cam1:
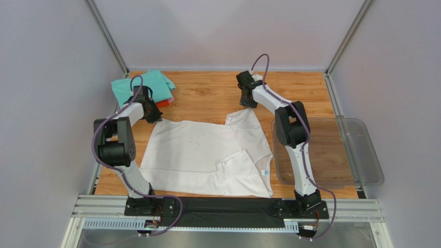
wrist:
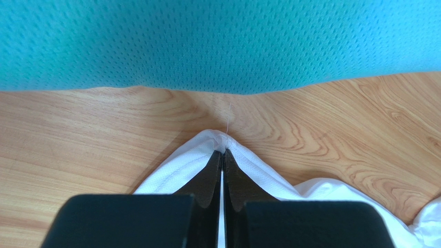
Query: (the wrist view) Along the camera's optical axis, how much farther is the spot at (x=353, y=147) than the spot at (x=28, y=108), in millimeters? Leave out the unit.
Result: 86
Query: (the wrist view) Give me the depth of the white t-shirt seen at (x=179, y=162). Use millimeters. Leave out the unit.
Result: 162
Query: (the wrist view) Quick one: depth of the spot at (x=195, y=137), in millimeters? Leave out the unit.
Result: 161
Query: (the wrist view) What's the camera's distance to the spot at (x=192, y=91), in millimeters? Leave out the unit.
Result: 150
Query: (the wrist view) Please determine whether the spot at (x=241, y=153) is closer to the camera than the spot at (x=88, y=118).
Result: no
